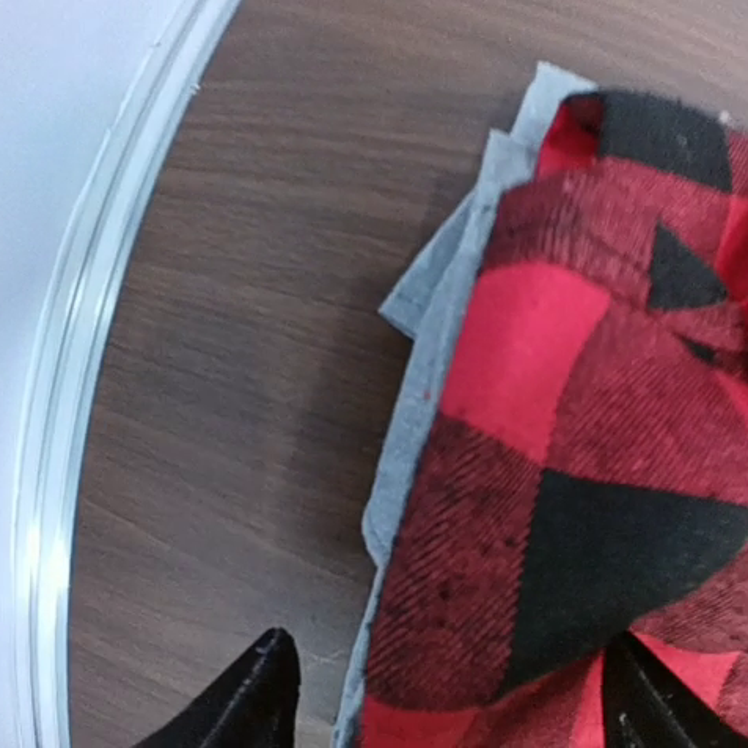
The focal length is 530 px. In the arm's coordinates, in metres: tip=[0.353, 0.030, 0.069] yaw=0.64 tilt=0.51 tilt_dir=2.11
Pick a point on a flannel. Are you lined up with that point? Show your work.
Flannel: pixel (679, 448)
Spot straight below the gripper: (438, 578)
Error right in the image ≈ 0.037 m
Error up in the image ≈ 0.042 m
Image right, in the arm's axes = (cos(yaw), sin(yaw)) = (cos(0.64), sin(0.64)) = (0.802, 0.597)
Image up, in the arm's axes = (-sin(yaw), cos(yaw)) = (-0.597, 0.802)
Move = error right × image right + error up × image up = 0.037 × (0.802, 0.597) + 0.042 × (-0.597, 0.802) = (0.005, 0.056) m
Target = tip + move = (0.353, 0.030) + (0.005, 0.056) = (0.358, 0.086) m
Distance to move = √(0.005² + 0.056²) = 0.056 m
Lined up (within 0.02 m)? 0.056 ≥ 0.02, so no
